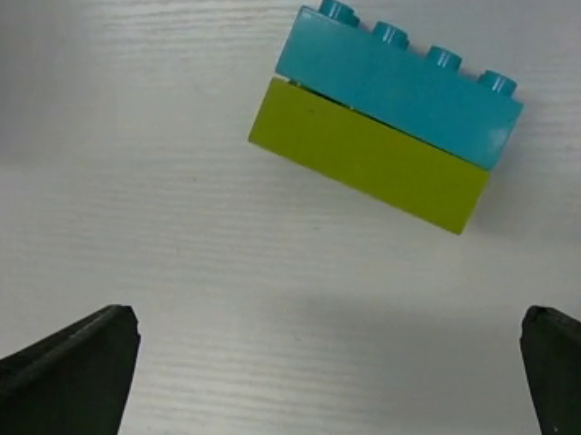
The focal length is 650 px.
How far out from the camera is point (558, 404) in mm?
122

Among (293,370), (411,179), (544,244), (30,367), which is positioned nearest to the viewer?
(30,367)

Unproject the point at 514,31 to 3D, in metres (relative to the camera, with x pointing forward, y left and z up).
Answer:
(0.187, -0.066, 0.055)

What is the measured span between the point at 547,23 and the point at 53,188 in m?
0.17

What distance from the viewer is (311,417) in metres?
0.22

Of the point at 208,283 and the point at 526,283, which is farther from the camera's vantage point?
the point at 208,283

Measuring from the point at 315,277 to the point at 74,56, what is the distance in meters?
0.11

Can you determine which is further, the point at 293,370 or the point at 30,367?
the point at 293,370

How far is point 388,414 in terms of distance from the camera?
214 mm

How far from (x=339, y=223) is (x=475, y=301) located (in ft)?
0.16

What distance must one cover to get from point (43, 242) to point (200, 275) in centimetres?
5.8

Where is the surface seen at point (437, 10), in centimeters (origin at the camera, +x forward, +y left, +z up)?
(19.1, -4.4, 6.2)

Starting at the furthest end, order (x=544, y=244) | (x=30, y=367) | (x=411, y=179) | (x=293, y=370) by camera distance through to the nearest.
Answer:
1. (x=293, y=370)
2. (x=544, y=244)
3. (x=411, y=179)
4. (x=30, y=367)

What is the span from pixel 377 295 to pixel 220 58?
0.299 ft

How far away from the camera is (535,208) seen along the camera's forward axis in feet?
0.64

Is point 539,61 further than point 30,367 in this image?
Yes

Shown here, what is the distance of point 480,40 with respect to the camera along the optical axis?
7.46 inches

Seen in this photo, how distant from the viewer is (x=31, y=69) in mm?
221

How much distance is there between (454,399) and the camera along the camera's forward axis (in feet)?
0.69

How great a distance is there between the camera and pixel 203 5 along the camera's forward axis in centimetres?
20.5

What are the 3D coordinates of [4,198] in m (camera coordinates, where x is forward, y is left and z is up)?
(0.231, 0.100, 0.006)

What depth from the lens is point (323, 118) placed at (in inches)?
6.80
